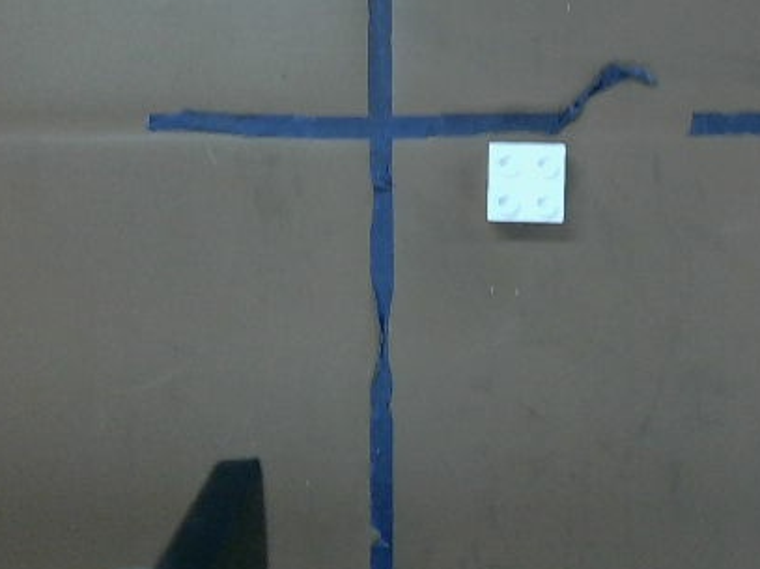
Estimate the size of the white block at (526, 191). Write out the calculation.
Physical span ≈ 3.3 cm
Edges: (526, 142), (526, 222)
Span in pixels = 222 - 142 = 80 px
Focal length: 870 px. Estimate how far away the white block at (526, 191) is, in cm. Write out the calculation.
Depth = focal length * physical span / span in pixels = 870 * 3.3 / 80 = 35.9 cm
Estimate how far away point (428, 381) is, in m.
0.377
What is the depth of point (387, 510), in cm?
37.8
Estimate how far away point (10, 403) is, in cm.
38.1
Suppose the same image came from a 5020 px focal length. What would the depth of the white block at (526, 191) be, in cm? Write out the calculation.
Depth = focal length * physical span / span in pixels = 5020 * 3.3 / 80 = 207.1 cm
